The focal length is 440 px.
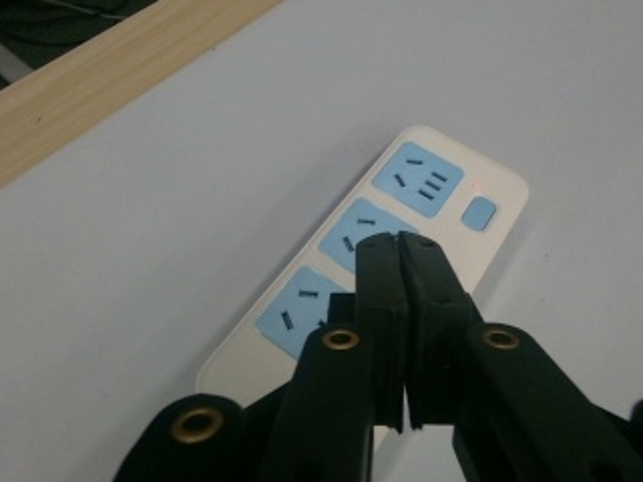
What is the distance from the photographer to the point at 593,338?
19.5cm

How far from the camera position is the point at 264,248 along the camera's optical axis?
0.733 ft

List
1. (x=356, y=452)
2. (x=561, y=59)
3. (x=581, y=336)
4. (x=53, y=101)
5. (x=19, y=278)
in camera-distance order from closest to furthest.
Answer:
(x=356, y=452)
(x=581, y=336)
(x=19, y=278)
(x=561, y=59)
(x=53, y=101)

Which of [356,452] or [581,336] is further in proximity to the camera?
[581,336]

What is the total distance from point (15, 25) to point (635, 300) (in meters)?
1.776

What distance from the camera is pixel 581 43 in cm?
29.0

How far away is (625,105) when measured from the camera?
26.3cm

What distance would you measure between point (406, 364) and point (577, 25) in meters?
0.330

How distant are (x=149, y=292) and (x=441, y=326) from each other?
0.173 metres

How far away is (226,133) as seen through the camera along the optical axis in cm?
25.9

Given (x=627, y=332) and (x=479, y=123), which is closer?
(x=627, y=332)

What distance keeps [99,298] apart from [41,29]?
5.149 feet

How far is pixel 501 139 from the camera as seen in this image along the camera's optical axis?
0.252 meters

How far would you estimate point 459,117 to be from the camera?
26.1cm

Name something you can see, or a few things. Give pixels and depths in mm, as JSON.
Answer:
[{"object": "power strip", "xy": [431, 201], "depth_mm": 198}]

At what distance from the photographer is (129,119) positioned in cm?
26.7

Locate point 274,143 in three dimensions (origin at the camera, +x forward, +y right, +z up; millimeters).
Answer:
(255, -27, 56)

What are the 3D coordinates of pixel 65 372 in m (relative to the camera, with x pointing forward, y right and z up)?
(0.198, -0.111, -0.058)
